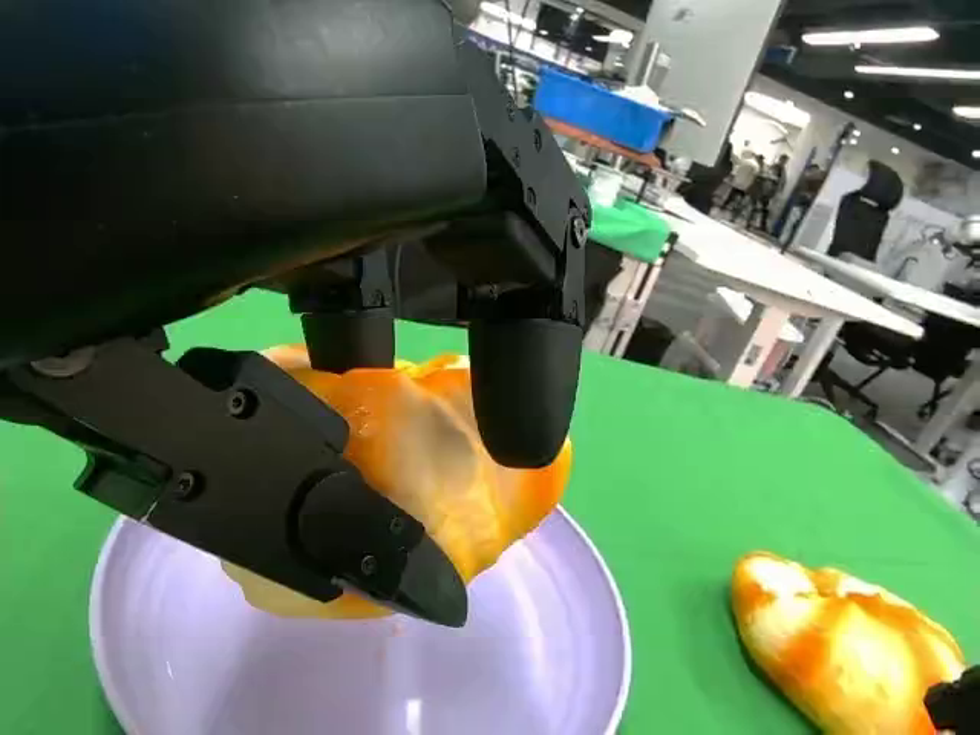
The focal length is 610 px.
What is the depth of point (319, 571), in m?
0.101
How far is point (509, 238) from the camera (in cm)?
11.6
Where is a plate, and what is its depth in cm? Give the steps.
Pixel: (192, 662)
Endpoints: (91, 621), (627, 621)
Apparent span = 627 - 91 = 536 px
Actual span: about 18.7 cm
Depth = focal length * actual span / apparent span = 610 * 18.7 / 536 = 21.3 cm
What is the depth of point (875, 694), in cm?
24.3
